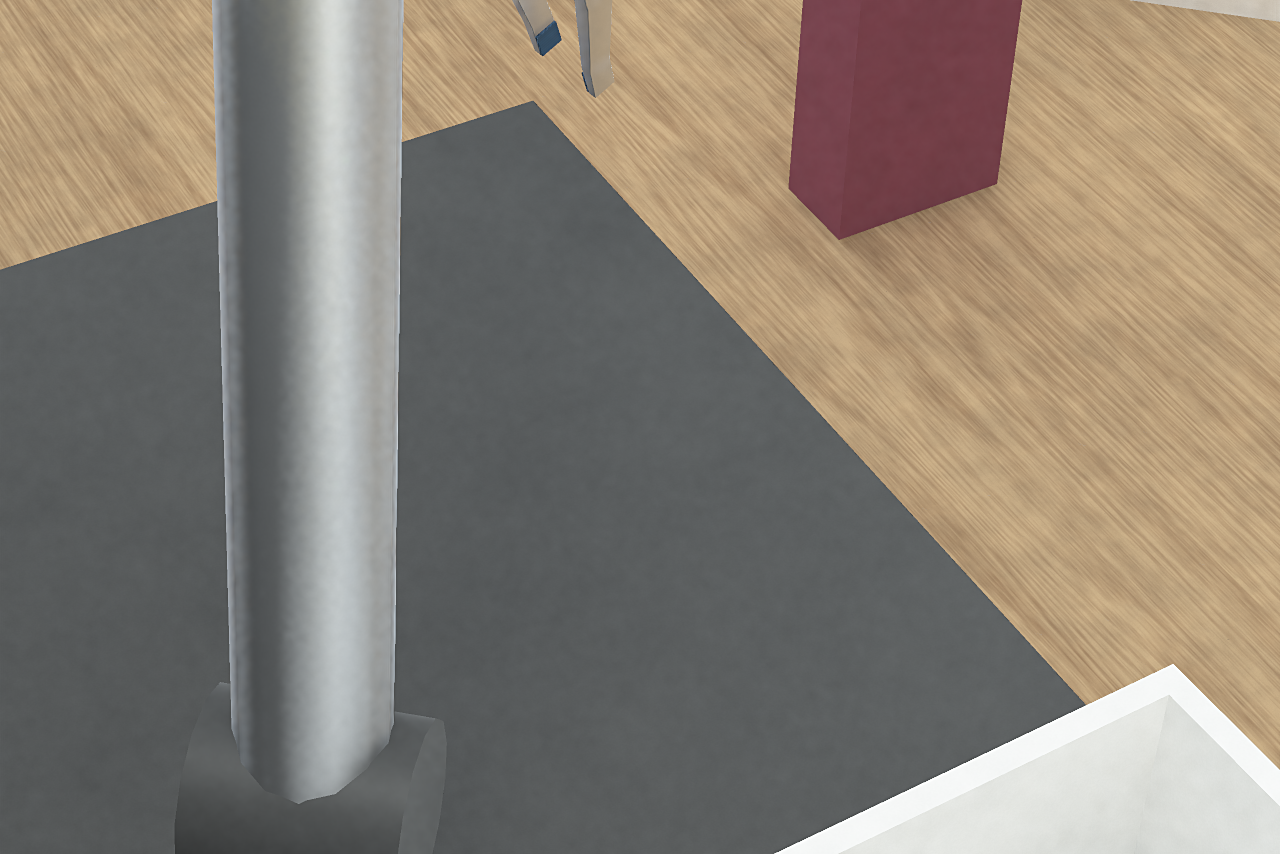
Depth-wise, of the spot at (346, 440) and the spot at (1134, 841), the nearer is the spot at (346, 440).
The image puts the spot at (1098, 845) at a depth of 115.5 cm.
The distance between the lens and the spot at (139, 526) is 147.6 cm.
